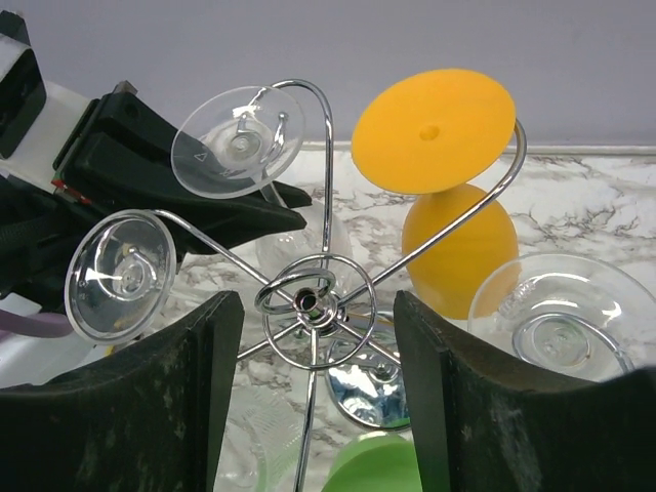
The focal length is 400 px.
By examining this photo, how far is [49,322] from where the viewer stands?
0.269 m

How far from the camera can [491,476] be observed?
6.3 cm

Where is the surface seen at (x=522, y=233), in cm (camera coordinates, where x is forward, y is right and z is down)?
(50.1, 24.0, -2.0)

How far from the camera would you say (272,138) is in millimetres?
198

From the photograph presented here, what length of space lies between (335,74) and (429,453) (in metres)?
0.483

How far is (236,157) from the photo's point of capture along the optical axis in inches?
7.85

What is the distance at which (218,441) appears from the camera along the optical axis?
117 millimetres

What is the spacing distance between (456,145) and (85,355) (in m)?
0.298

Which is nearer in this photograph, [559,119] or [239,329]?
[239,329]

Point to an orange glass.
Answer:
[436,127]

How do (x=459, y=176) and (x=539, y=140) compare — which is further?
(x=539, y=140)

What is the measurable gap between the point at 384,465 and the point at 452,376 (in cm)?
9.0

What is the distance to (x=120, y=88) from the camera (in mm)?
217

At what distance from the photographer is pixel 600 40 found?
0.390m

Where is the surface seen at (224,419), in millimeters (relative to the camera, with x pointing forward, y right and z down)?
(123, -33, 52)

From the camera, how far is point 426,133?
0.633 feet

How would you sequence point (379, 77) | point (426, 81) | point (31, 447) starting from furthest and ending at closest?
point (379, 77)
point (426, 81)
point (31, 447)

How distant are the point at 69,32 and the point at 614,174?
28.08 inches
